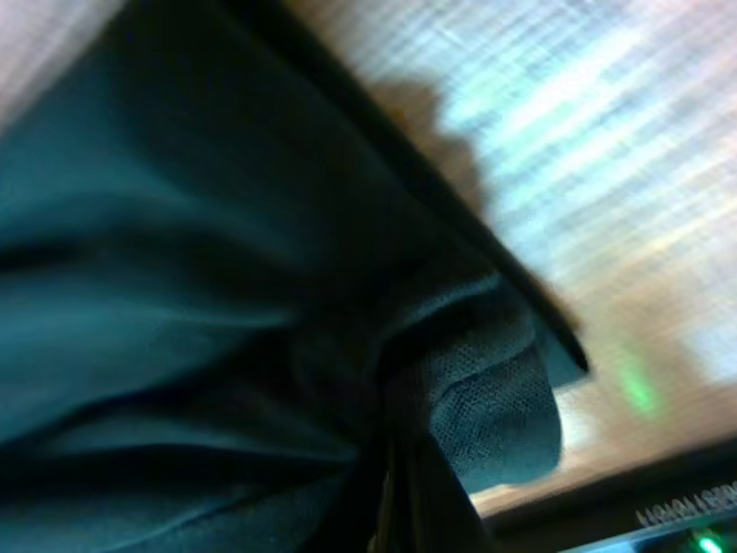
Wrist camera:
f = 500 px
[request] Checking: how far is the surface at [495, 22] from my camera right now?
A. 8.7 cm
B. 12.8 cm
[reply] A.
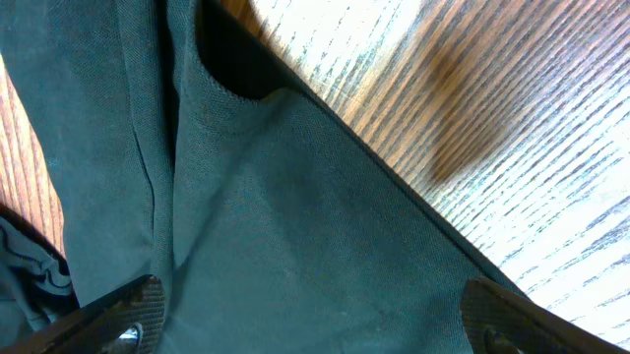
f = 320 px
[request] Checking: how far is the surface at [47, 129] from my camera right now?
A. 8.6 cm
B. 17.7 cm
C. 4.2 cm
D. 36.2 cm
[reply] B.
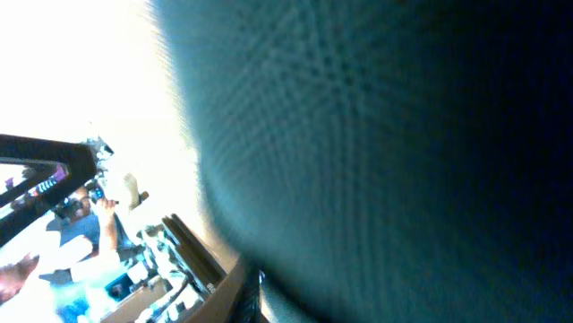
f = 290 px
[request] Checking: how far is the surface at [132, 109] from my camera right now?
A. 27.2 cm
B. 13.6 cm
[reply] A.
